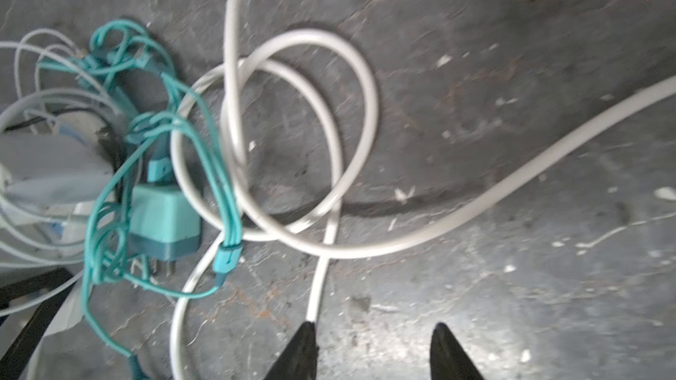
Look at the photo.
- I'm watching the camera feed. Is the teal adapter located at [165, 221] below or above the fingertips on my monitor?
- above
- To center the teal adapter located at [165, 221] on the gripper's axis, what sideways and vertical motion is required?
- 144 mm left, 24 mm down
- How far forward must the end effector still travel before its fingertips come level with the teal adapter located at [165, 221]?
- 98 mm
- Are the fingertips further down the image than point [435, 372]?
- no
